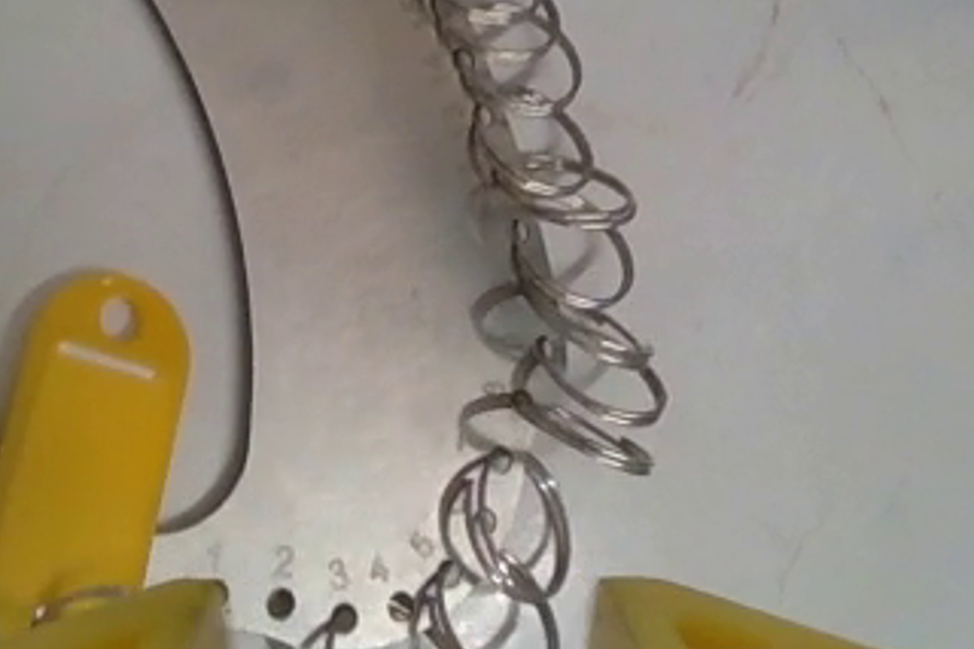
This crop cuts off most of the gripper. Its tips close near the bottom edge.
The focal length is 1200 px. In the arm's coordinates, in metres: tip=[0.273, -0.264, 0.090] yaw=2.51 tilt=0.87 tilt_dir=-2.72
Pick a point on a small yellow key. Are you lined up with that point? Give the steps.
Small yellow key: at (68, 516)
Spot straight below the gripper: (119, 600)
Error right in the image ≈ -0.008 m
Error up in the image ≈ 0.010 m
Image right, in the arm's axes = (cos(yaw), sin(yaw)) = (cos(2.51), sin(2.51)) = (-0.807, 0.590)
Image up, in the arm's axes = (-sin(yaw), cos(yaw)) = (-0.590, -0.807)
Move = error right × image right + error up × image up = -0.008 × (-0.807, 0.590) + 0.010 × (-0.590, -0.807) = (0.001, -0.013) m
Goal = tip + move = (0.273, -0.264) + (0.001, -0.013) = (0.274, -0.277) m
Length of the move = √(0.001² + (-0.013)²) = 0.013 m
Lined up (within 0.02 m)? 0.013 < 0.02, so yes
